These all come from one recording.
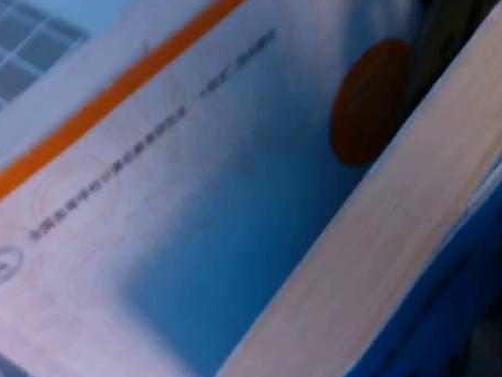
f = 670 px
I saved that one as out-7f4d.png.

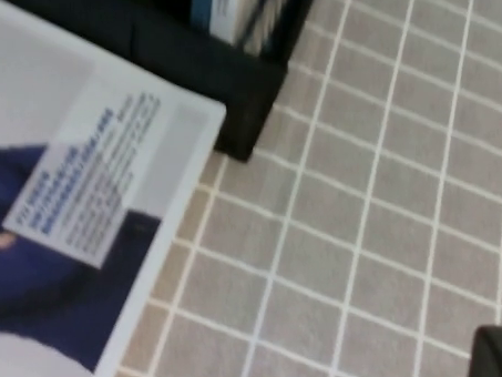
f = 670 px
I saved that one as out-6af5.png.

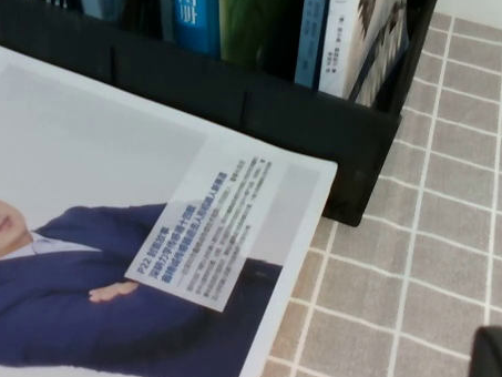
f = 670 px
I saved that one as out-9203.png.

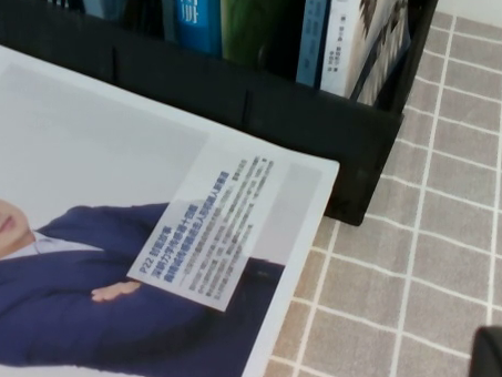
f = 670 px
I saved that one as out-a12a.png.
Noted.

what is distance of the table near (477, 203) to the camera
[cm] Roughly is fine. 45 cm
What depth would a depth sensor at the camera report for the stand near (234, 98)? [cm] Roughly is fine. 38 cm
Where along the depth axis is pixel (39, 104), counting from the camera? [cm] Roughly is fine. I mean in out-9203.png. 39 cm
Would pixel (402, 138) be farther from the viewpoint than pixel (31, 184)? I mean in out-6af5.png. Yes
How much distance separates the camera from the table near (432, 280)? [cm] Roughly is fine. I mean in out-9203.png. 41 cm
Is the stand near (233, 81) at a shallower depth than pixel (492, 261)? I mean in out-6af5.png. Yes
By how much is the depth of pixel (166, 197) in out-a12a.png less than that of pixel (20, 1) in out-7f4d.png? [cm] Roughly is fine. 27 cm
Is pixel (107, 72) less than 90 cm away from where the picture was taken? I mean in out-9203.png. Yes
